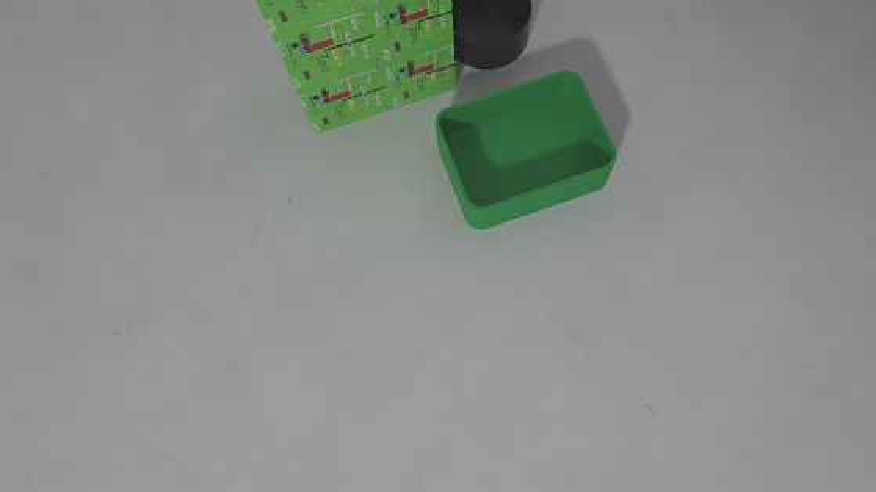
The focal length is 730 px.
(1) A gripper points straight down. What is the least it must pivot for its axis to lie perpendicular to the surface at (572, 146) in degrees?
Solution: 0°
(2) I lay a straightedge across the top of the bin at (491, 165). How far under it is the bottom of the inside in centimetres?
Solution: 3.2 cm
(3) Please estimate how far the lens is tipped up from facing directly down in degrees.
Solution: 19°
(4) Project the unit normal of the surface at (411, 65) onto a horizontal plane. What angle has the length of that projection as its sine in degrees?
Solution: 90°
